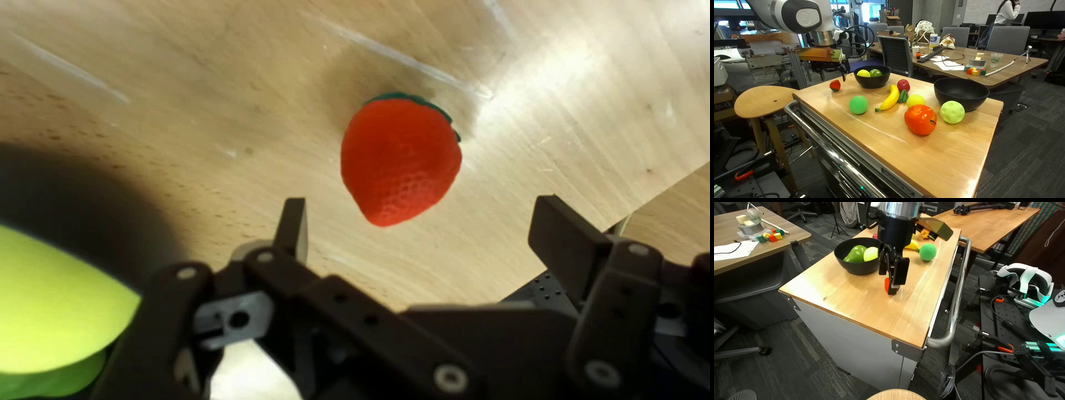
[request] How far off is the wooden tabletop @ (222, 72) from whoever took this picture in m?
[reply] 0.166 meters.
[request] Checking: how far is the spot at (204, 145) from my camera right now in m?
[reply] 0.182 meters.
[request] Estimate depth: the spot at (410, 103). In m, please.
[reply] 0.153 meters.
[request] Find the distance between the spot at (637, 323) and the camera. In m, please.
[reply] 0.079 meters.
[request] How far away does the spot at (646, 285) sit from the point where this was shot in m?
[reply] 0.090 meters.
